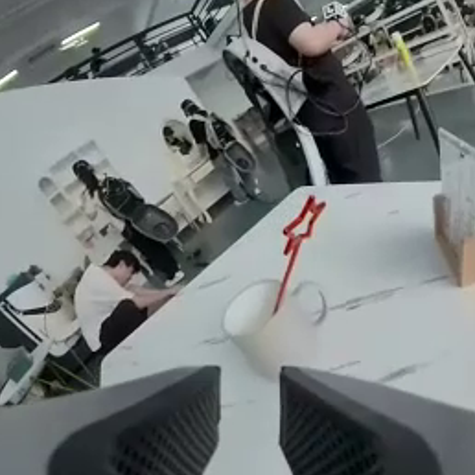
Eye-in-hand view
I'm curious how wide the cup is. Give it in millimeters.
Roughly 106 mm.
